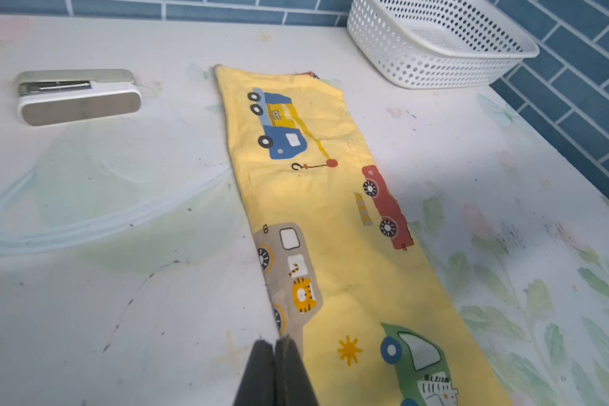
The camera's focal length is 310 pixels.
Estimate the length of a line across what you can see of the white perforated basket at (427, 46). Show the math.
Actual size ≈ 34.4 cm
Edge pixels: (348, 19), (537, 55)
Apparent size = sqrt((537 - 348)^2 + (55 - 19)^2) = 192 px
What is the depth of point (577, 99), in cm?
56.8
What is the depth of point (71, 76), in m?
0.30
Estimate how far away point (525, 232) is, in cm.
39.8
